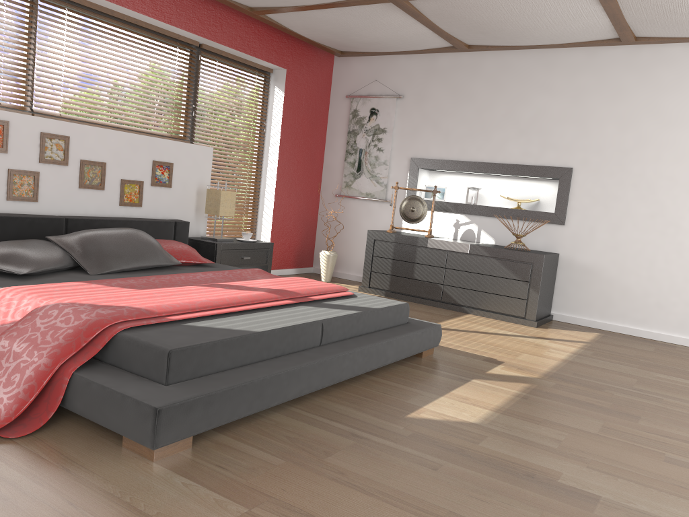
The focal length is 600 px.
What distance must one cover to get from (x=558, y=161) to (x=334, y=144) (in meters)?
2.44

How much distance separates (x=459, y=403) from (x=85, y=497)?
170 centimetres

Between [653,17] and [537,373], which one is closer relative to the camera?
[537,373]

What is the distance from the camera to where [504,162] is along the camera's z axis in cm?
561

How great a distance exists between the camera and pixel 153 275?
3350 mm

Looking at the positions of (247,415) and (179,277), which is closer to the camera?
(247,415)

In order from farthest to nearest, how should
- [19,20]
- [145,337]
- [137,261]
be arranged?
1. [19,20]
2. [137,261]
3. [145,337]

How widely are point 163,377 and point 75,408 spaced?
325 mm

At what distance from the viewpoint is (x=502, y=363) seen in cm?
364

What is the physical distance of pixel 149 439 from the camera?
1866 mm

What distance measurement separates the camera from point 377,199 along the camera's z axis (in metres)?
6.33

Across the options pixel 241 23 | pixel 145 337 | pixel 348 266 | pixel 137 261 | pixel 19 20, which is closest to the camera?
pixel 145 337

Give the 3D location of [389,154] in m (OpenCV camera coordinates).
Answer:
(0.48, -1.09, 6.25)

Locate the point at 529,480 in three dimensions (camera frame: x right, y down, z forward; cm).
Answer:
(64, 77, 205)

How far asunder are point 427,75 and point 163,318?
4.43 m

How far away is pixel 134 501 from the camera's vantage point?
5.44 ft

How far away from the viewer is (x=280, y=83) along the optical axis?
603cm

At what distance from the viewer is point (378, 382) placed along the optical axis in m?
2.98

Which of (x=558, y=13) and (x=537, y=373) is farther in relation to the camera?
(x=558, y=13)

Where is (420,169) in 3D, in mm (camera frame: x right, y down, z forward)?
(776, -907, 6115)

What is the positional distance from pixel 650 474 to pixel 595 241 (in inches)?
130

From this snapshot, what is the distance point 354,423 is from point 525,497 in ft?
2.39

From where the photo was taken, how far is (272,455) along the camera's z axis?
80.2 inches
